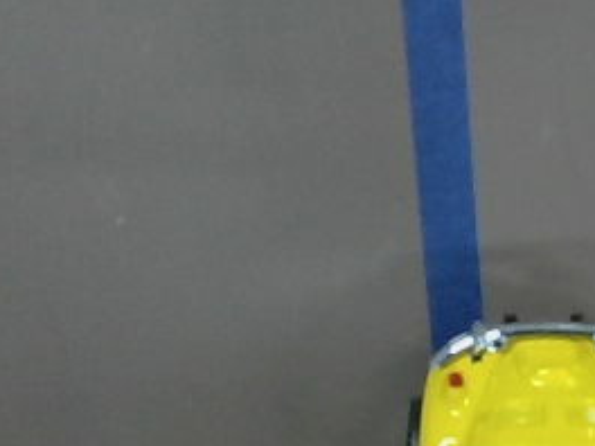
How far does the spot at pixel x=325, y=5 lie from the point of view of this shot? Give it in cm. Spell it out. Eighteen centimetres.
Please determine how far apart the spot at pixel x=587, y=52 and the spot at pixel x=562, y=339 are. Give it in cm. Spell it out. Five centimetres.
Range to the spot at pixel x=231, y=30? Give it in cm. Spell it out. Eighteen centimetres.
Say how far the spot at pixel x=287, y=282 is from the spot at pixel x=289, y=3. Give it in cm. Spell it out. Five centimetres.
